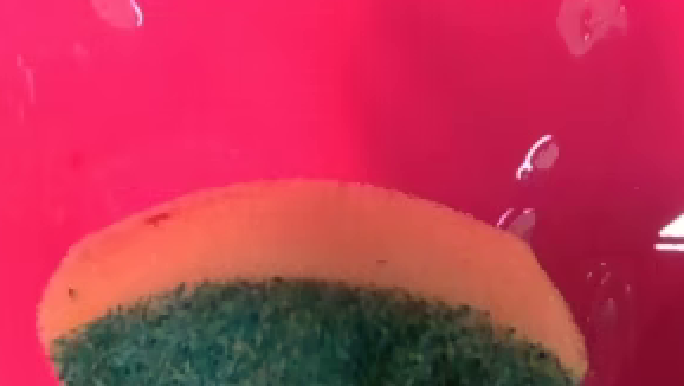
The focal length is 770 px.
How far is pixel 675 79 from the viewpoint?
0.540 feet

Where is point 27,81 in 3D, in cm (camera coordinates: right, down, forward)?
(-5.4, -1.9, 13.2)

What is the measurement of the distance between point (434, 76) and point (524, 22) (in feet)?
0.068

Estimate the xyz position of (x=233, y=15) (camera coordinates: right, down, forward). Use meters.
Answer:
(-0.020, -0.031, 0.140)

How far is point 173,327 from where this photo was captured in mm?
72

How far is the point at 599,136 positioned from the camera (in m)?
0.162

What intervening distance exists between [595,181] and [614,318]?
3.1 centimetres

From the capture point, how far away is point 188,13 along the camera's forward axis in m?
0.137

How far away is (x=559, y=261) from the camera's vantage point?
163 millimetres

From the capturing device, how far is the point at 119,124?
5.38 inches

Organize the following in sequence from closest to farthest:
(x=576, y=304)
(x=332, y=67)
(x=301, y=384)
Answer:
(x=301, y=384)
(x=332, y=67)
(x=576, y=304)

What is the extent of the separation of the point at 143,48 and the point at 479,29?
0.063 m

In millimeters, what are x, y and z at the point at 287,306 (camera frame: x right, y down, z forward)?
(-5, 11, 72)

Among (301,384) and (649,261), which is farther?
(649,261)

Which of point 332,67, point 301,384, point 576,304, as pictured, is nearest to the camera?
point 301,384

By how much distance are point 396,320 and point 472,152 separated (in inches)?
3.42

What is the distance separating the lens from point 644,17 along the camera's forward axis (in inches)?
6.33

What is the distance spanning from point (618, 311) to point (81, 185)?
0.377 feet

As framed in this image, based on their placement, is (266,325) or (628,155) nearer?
(266,325)

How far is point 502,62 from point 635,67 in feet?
0.096

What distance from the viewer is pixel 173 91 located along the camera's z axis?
138 mm

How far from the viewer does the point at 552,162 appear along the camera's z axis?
160 millimetres

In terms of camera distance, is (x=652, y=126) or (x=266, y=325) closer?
(x=266, y=325)
